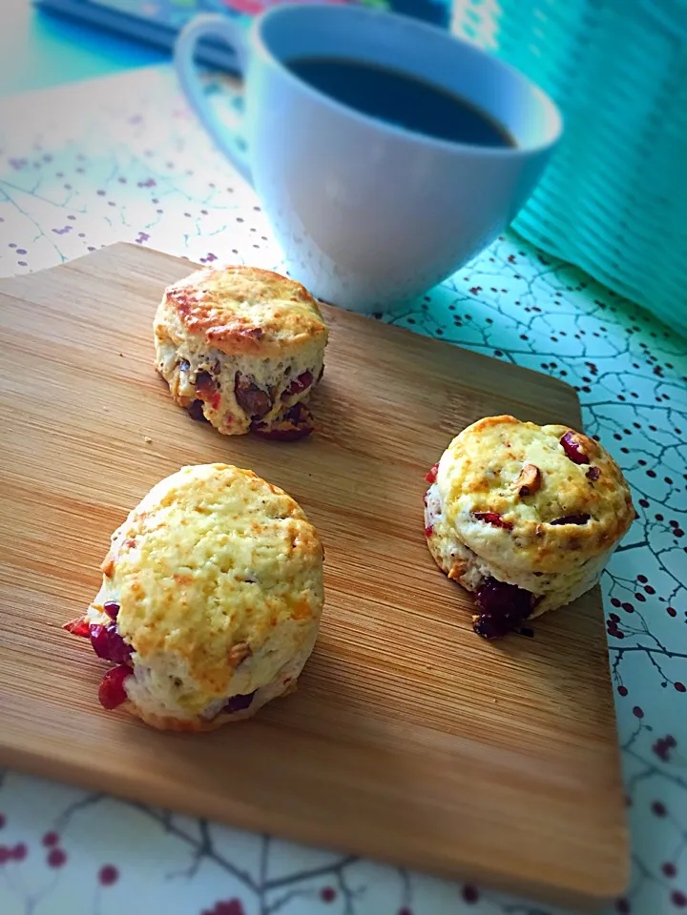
What depth would a depth sensor at the camera report for the dried cranberry piece located at (x=501, y=608) (millimetres)? Answer: 300
The scone located at (x=206, y=599) from the mug handle located at (x=197, y=87), distance (millimetres)? Answer: 168
Could you estimate how far the scone located at (x=206, y=599) is from the camera (millimetres)? Answer: 263
From where this photo was taken, how far away is the mug handle located at (x=197, y=87) (millimetres)? Answer: 351
How much distance lies between the dried cranberry piece located at (x=501, y=608) and the black coffee in mug located at (x=402, y=99), point to point (millimetres)? Answer: 163
What's the camera's distance to the black coffee in mug located at (x=402, y=99) (millimetres)? Answer: 362
Need the farther of the surface at (x=243, y=726) and the surface at (x=360, y=223) from the camera. Answer: surface at (x=360, y=223)
